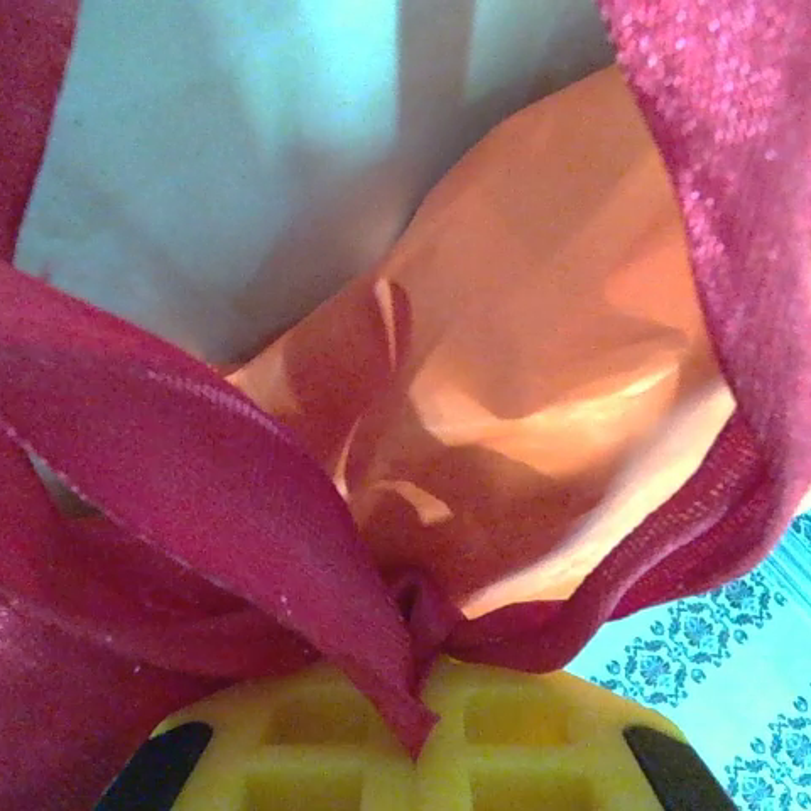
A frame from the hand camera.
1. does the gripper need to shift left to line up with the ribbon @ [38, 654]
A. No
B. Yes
B
